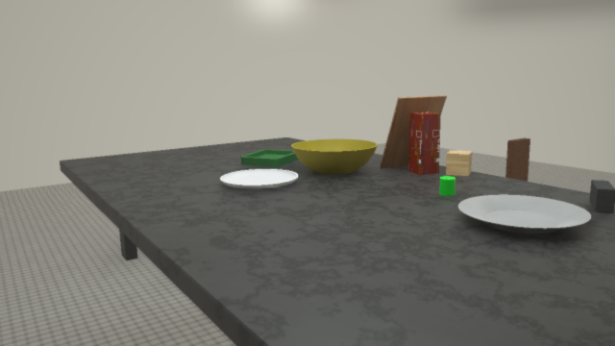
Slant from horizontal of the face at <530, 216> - 1°
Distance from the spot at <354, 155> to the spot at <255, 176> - 21.6 centimeters
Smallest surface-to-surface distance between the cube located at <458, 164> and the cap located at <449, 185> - 15.8 centimeters
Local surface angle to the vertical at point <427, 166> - 0°
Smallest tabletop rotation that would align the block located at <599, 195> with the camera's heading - 22°
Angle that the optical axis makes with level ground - 11°
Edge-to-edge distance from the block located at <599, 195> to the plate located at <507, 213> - 5.1 centimeters
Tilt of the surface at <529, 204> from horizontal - 23°
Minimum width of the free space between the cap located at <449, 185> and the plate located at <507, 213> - 8.3 centimeters
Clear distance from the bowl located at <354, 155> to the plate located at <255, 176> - 3.7 centimeters
